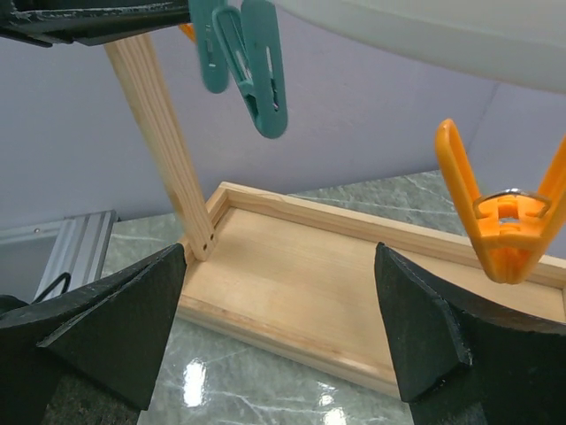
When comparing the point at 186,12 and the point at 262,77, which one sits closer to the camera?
the point at 262,77

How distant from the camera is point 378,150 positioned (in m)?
0.665

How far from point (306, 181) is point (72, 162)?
16.22 inches

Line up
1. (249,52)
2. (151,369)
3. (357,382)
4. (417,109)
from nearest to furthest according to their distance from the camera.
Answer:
(151,369) < (249,52) < (357,382) < (417,109)

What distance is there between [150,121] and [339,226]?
12.97 inches

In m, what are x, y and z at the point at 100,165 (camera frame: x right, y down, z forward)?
(-0.324, -0.078, 0.590)

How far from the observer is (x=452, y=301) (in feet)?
0.283

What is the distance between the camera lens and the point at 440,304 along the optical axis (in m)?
0.085

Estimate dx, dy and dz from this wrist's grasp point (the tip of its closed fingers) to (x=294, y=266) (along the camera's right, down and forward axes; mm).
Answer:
(12, 69, 403)

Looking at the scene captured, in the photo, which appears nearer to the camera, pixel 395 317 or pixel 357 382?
pixel 395 317

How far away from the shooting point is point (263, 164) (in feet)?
2.104

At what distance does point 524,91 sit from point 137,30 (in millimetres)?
585

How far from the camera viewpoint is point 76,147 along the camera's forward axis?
0.558m

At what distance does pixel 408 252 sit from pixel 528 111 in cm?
29.4

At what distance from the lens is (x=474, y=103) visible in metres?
0.627

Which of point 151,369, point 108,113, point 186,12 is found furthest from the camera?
point 108,113

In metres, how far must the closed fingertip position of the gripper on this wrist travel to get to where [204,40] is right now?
0.103

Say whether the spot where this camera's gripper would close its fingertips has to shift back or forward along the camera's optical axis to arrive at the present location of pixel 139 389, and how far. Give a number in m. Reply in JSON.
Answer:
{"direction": "back", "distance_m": 0.043}

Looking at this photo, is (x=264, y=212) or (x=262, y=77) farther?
(x=264, y=212)

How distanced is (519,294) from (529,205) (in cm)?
48.8

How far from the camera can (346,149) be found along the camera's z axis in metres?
0.649

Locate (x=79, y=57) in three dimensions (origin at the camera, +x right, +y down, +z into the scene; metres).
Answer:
(-0.284, -0.206, 0.463)

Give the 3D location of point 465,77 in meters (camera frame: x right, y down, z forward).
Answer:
(0.299, -0.226, 0.585)

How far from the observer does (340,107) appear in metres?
0.584

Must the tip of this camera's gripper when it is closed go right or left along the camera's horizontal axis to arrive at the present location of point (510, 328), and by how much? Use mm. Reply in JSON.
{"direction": "right", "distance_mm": 46}

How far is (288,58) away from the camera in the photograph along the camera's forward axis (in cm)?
50.9

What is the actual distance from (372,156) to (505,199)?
58.6 centimetres
